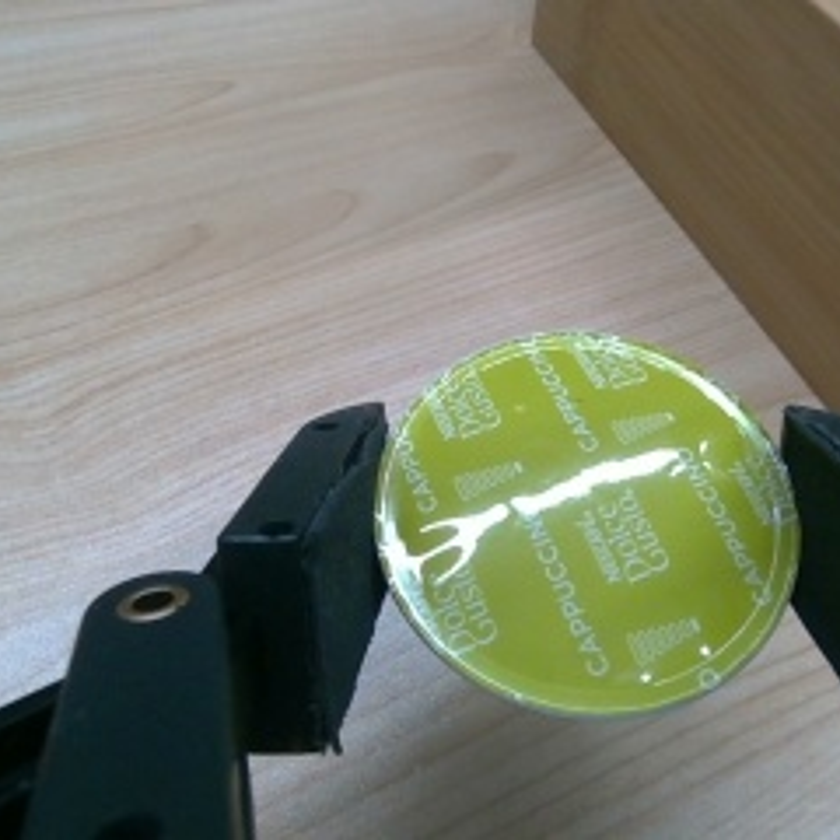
will need to grip the yellow-green cappuccino capsule, how wide is it
I need it in m. Leave out the unit. 0.046
From this vantage point, how far off is the yellow-green cappuccino capsule, in m? Leave out the unit. 0.081
